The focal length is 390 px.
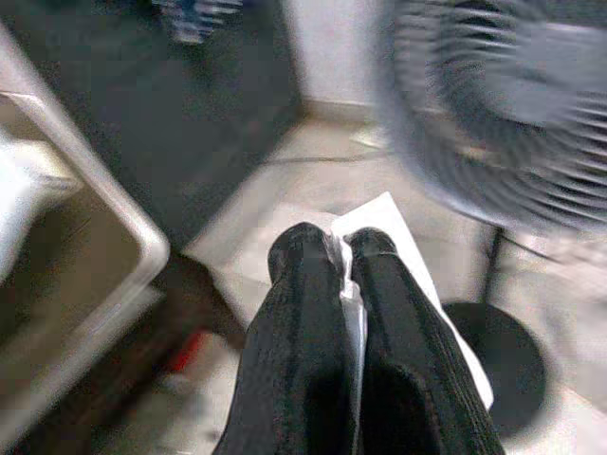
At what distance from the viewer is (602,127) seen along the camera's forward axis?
0.237 meters

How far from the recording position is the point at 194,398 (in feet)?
2.700

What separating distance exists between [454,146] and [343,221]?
0.751 ft

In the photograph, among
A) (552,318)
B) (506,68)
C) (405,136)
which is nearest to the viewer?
(506,68)

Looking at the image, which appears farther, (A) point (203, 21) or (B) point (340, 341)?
(A) point (203, 21)

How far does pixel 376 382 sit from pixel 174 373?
918mm

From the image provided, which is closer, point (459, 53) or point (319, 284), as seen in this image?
point (319, 284)

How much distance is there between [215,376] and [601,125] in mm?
833

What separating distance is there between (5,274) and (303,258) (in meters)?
0.337

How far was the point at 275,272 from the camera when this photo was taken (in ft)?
0.268

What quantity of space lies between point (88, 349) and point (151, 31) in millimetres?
771

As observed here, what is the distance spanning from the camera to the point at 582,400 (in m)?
0.676

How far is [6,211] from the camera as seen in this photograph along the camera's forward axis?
0.927 feet

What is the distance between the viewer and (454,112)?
0.288 metres

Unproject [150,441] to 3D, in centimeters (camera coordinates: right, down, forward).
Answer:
(-32.0, 45.5, 79.6)

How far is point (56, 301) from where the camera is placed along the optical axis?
34.4 cm

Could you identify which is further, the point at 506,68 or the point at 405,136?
the point at 405,136

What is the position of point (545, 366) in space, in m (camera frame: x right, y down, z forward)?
(0.450, 0.265, 0.708)

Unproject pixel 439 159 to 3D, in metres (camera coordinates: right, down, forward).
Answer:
(0.111, -0.052, 0.312)

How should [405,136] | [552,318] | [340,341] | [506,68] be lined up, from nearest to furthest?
[340,341], [506,68], [405,136], [552,318]

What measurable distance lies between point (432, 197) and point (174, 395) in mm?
760

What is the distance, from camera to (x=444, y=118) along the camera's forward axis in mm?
296

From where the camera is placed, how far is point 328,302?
0.218 ft
